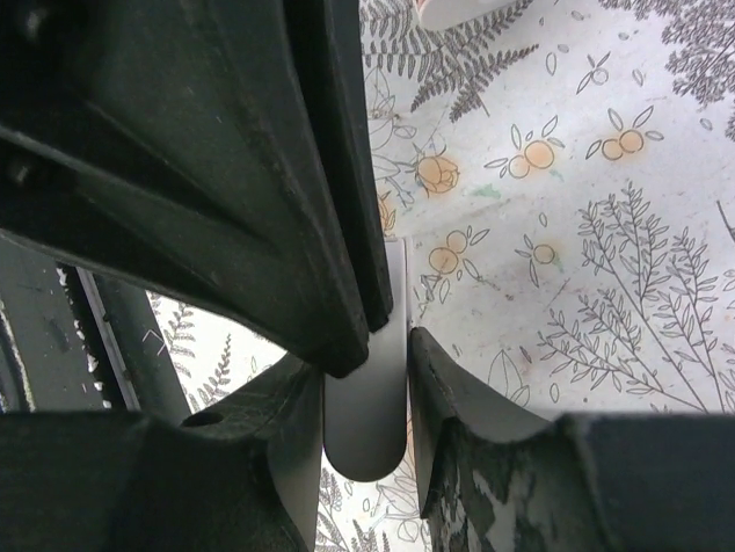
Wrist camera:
In camera coordinates, point (x=57, y=280) has a depth of 24 cm.
In camera coordinates, point (x=420, y=425) has a depth of 10 cm.
In camera coordinates, point (x=13, y=157) has a depth of 8 cm.
In camera coordinates, point (x=553, y=79) has a depth of 20 cm.
In camera coordinates, point (x=190, y=136) has a depth of 6 cm.
In camera coordinates, point (x=182, y=43) has a depth of 5 cm.
